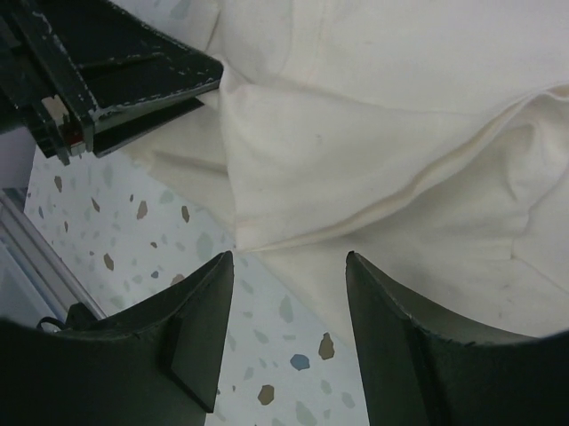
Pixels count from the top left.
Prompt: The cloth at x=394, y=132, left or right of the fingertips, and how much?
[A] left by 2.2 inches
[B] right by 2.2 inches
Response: B

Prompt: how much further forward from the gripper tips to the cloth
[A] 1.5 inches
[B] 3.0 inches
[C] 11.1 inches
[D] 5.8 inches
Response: B

